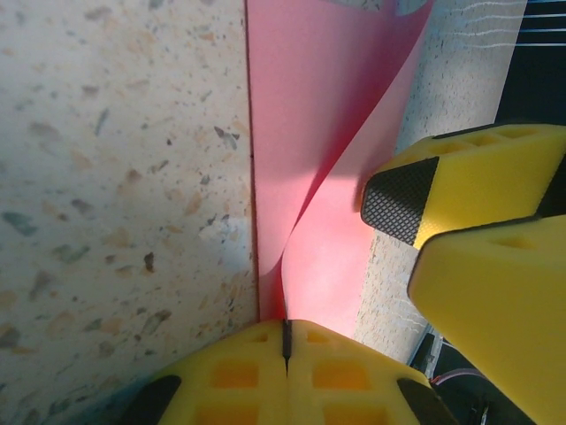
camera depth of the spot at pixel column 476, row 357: 6.1 centimeters
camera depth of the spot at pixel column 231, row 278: 7.6 centimeters
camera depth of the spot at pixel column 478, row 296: 5.9 centimeters
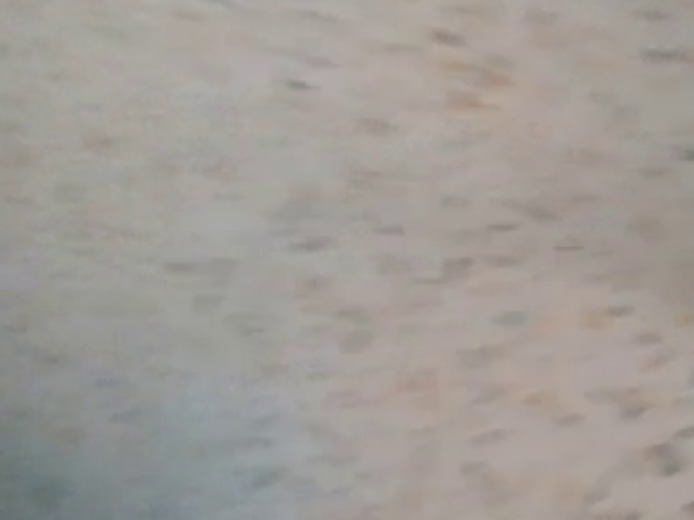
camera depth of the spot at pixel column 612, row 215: 14.1 centimeters
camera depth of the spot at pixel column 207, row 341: 20.7 centimeters
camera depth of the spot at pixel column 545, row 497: 14.9 centimeters
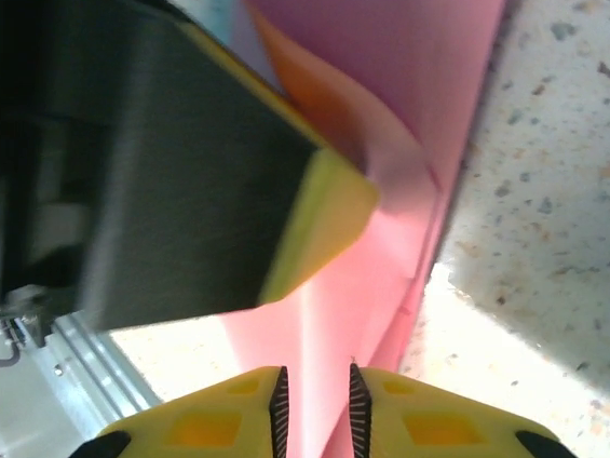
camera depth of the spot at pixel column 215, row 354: 19.7 centimeters
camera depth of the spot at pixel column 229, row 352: 18.9 centimeters
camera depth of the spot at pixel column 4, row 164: 7.0 centimeters
